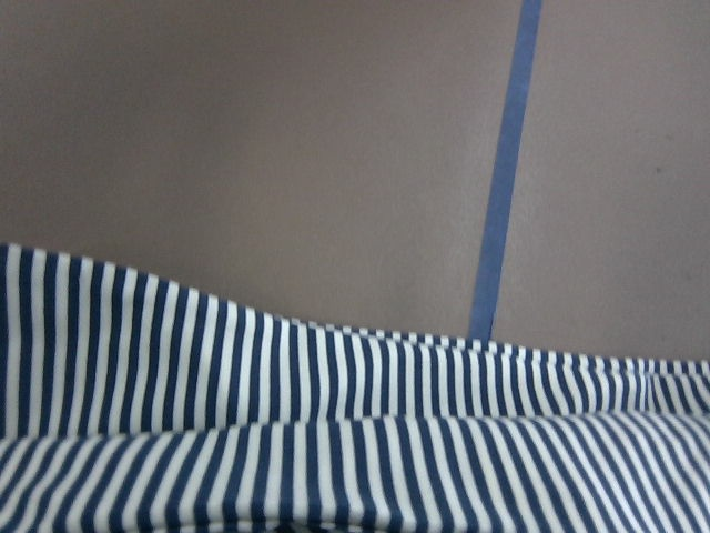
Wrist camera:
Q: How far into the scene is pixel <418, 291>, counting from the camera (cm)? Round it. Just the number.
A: 19
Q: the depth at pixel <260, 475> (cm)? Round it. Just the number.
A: 15
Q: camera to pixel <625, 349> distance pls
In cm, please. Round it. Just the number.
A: 20
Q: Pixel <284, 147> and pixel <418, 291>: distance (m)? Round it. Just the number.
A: 0.07
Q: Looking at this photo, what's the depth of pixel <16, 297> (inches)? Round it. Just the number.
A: 6
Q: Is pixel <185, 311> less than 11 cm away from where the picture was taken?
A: No.
